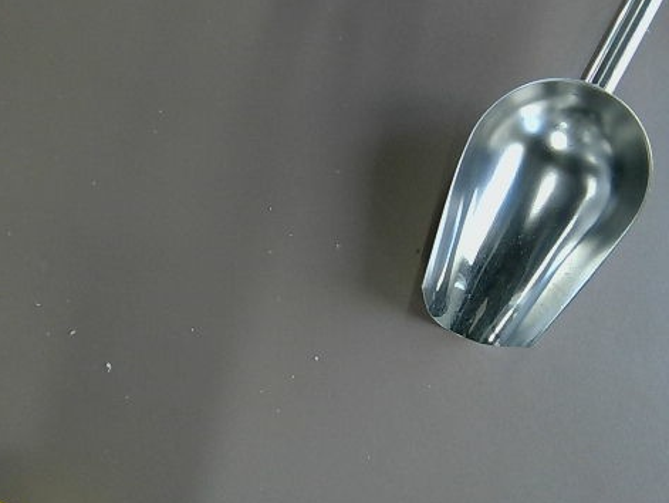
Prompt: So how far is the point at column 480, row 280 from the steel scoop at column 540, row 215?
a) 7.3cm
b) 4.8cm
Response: b

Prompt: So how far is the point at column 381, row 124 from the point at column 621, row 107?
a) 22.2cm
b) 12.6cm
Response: b

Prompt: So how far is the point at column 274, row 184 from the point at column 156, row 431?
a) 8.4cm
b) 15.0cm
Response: b

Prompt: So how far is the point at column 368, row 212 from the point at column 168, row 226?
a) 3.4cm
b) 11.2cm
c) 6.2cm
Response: b

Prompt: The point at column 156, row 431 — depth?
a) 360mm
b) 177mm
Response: a

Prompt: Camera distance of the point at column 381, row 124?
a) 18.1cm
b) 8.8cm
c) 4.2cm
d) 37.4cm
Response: d

